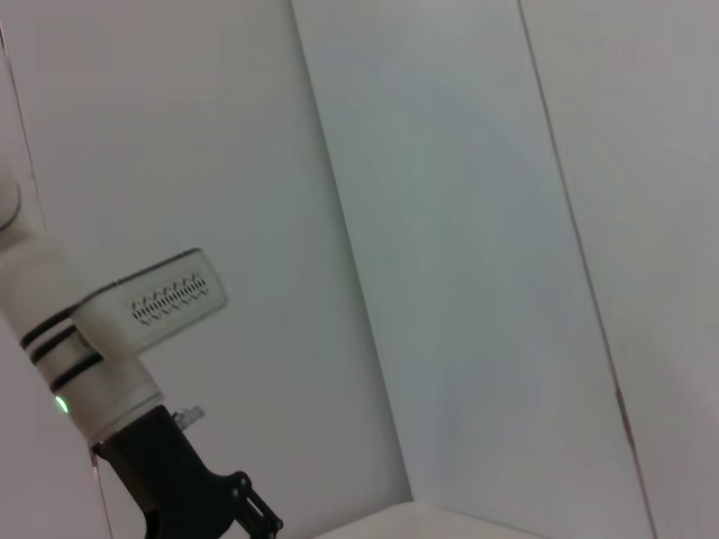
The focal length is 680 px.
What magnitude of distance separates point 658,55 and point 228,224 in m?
0.579

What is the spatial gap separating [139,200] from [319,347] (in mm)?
310

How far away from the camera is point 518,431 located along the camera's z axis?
0.727m

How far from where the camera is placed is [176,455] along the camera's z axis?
0.446 m

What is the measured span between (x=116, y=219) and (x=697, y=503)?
2.236 ft

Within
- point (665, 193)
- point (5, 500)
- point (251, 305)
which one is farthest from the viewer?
point (251, 305)

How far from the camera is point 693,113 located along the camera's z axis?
1.571 feet

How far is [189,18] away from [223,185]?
0.226 metres

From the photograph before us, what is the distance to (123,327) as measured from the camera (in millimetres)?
409

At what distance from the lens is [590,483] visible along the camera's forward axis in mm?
644

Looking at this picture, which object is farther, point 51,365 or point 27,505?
point 27,505

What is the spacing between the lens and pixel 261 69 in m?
0.960

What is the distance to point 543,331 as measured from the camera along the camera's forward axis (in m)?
0.663

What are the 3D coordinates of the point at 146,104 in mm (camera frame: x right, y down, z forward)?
(-279, -211, 866)

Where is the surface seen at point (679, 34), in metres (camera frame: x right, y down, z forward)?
(0.217, -0.165, 0.477)

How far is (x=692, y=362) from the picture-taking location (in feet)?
1.704

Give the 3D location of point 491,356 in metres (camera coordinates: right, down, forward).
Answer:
(0.136, 0.093, 0.745)

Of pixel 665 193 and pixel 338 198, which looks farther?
pixel 338 198

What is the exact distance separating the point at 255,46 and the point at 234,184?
0.669ft

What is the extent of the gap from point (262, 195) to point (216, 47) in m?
0.208

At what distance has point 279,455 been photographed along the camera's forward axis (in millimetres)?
906

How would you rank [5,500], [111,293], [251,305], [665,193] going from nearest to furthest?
[111,293] → [665,193] → [5,500] → [251,305]

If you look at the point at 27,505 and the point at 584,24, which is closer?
the point at 584,24
